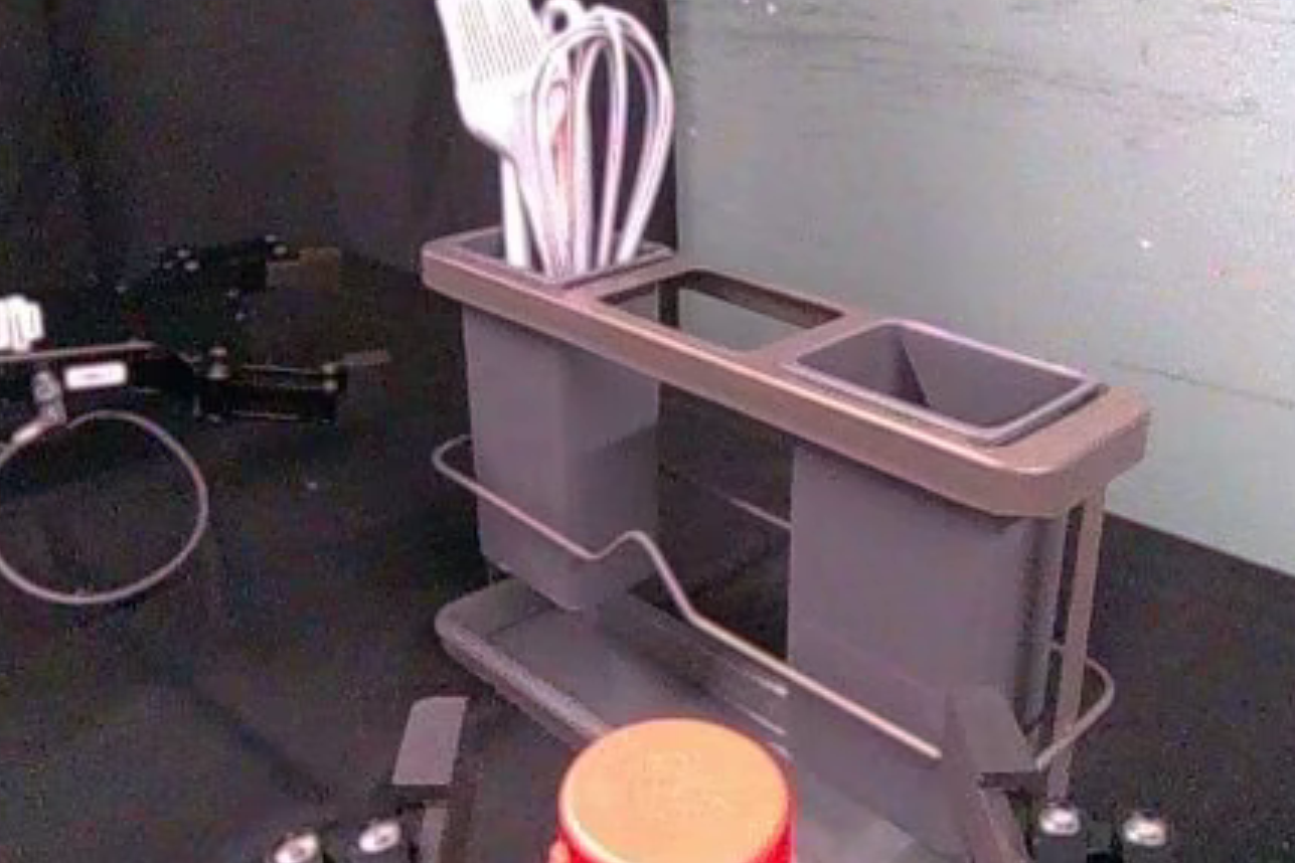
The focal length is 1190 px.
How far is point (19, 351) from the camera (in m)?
0.435
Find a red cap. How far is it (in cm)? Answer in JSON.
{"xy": [677, 816], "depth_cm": 14.1}
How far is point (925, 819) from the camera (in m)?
0.302
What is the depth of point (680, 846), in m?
0.136
